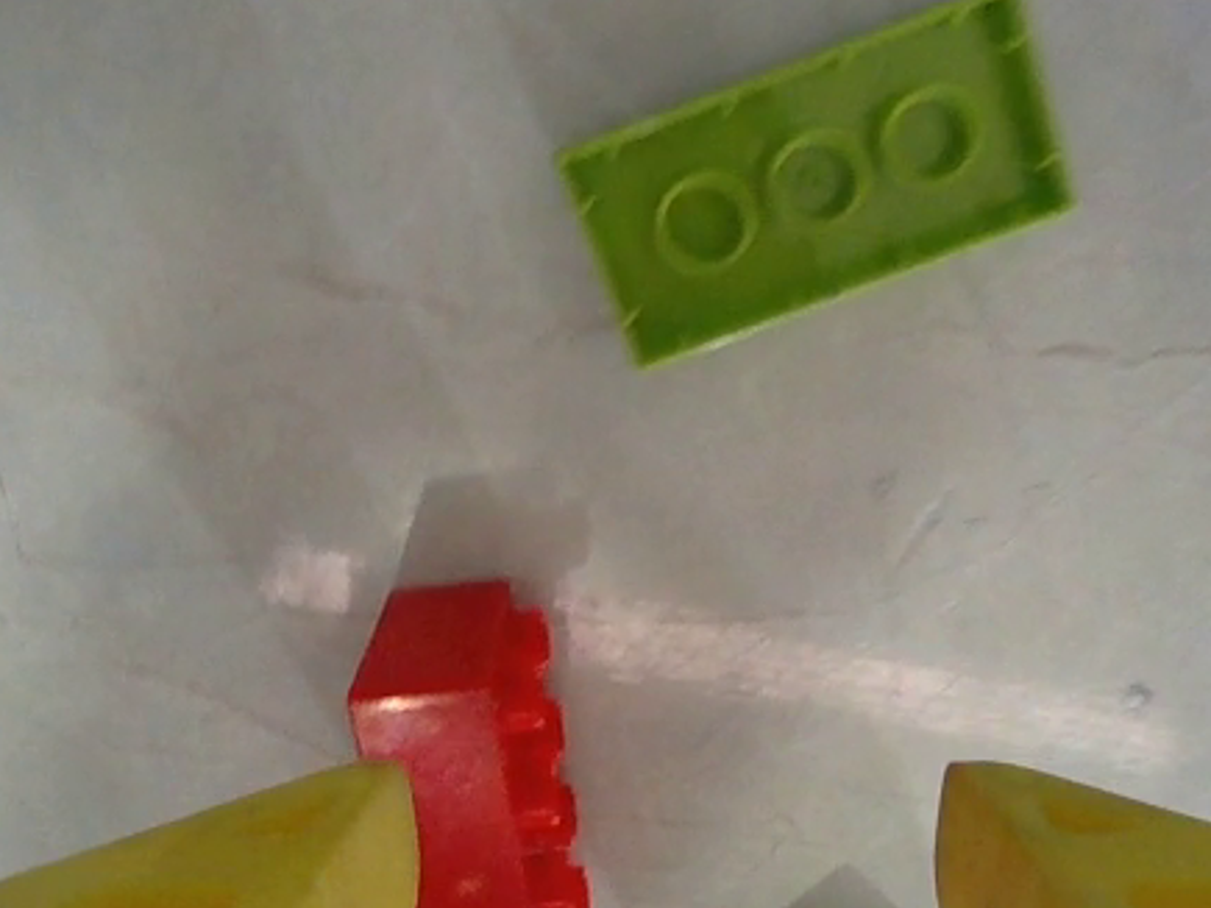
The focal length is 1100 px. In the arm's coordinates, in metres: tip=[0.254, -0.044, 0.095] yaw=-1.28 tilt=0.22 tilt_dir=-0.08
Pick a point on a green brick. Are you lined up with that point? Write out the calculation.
Green brick: at (822, 185)
Where the gripper would land: (629, 507)
Error right in the image ≈ 0.026 m
Error up in the image ≈ 0.050 m
Image right, in the arm's axes = (cos(yaw), sin(yaw)) = (cos(-1.28), sin(-1.28)) = (0.287, -0.958)
Image up, in the arm's axes = (-sin(yaw), cos(yaw)) = (0.958, 0.287)
Move = error right * image right + error up * image up = 0.026 * (0.287, -0.958) + 0.050 * (0.958, 0.287) = (0.055, -0.011) m
Goal = tip + move = (0.254, -0.044) + (0.055, -0.011) = (0.309, -0.055) m
Distance to move = sqrt(0.055^2 + (-0.011)^2) = 0.056 m
Lined up (within 0.02 m)? 0.056 >= 0.02, so no
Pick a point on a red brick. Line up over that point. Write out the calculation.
Red brick: at (474, 836)
Where the gripper would land: (629, 507)
Error right in the image ≈ -0.023 m
Error up in the image ≈ -0.036 m
Image right, in the arm's axes = (cos(yaw), sin(yaw)) = (cos(-1.28), sin(-1.28)) = (0.287, -0.958)
Image up, in the arm's axes = (-sin(yaw), cos(yaw)) = (0.958, 0.287)
Move = error right * image right + error up * image up = -0.023 * (0.287, -0.958) + (-0.036) * (0.958, 0.287) = (-0.041, 0.012) m
Goal = tip + move = (0.254, -0.044) + (-0.041, 0.012) = (0.213, -0.032) m
Distance to move = sqrt((-0.041)^2 + 0.012^2) = 0.043 m
Lined up already (within 0.02 m)? 0.043 >= 0.02, so no
